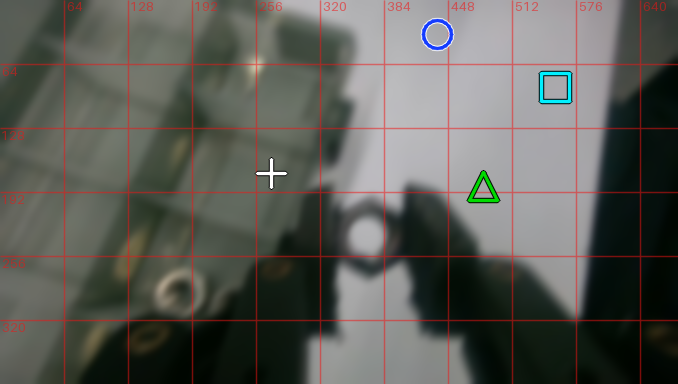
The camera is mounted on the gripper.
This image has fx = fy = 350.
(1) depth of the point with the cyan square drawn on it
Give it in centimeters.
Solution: roughly 20.4 cm
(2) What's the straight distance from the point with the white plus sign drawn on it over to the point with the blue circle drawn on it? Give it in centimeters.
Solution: roughly 12.9 cm
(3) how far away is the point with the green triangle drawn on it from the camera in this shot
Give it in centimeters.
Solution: roughly 18.7 cm
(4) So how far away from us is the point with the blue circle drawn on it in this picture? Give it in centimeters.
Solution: roughly 20.6 cm
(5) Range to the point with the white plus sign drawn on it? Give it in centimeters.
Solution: roughly 17.9 cm
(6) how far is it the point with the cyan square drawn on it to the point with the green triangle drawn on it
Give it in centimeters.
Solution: roughly 8.0 cm
